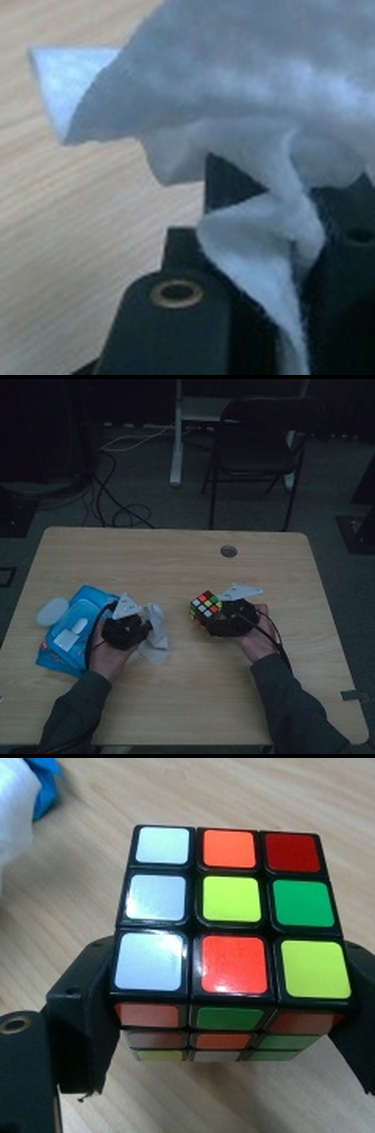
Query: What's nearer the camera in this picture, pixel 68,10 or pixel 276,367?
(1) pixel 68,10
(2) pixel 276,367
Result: (2) pixel 276,367
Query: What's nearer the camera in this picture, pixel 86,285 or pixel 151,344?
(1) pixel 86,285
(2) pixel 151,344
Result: (2) pixel 151,344
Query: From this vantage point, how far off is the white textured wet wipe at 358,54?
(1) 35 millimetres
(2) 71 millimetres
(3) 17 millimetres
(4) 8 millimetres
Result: (2) 71 millimetres
